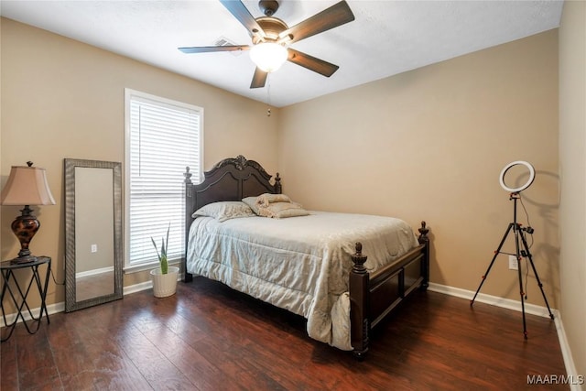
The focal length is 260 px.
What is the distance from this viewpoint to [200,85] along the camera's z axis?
12.1ft

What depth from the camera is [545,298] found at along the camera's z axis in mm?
2264

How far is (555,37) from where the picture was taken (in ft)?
7.96

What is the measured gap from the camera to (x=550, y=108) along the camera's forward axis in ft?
8.01

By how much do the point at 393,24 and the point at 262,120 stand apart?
2.64 m

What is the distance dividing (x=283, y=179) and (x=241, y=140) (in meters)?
1.05

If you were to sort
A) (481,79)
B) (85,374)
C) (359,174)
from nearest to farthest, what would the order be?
(85,374) < (481,79) < (359,174)

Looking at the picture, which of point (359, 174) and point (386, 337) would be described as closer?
point (386, 337)

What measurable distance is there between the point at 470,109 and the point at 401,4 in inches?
55.7

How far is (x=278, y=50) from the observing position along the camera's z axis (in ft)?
6.27

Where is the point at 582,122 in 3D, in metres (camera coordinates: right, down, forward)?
(1.61, -0.41, 1.46)

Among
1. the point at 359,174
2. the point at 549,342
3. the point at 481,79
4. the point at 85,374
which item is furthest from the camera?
the point at 359,174

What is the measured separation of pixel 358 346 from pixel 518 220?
208 centimetres

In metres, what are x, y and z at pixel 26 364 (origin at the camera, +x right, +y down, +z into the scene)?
(-1.81, 1.15, 1.78)

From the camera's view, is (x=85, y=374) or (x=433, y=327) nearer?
(x=85, y=374)

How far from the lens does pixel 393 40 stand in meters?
2.64

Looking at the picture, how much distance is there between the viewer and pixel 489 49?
2.75 m

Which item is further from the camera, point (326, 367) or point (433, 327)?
point (433, 327)

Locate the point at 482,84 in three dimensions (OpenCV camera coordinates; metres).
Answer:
(2.01, -1.17, 2.79)

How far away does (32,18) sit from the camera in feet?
7.64

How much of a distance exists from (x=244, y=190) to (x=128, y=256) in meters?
1.72

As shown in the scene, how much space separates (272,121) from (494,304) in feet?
13.3

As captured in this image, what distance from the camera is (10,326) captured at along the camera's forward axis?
2266 millimetres
